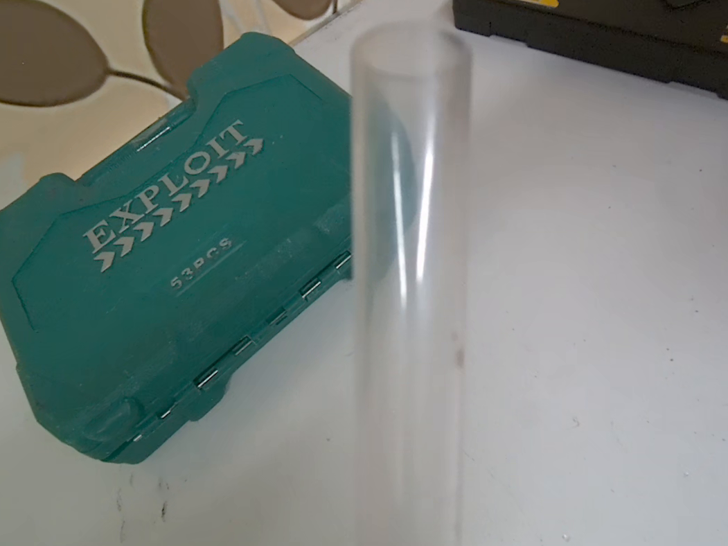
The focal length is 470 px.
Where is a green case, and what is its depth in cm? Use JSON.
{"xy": [149, 265], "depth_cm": 25.6}
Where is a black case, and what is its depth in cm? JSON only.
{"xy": [717, 29], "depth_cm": 30.1}
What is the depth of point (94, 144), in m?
0.39
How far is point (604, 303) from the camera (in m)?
0.26
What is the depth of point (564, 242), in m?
0.28
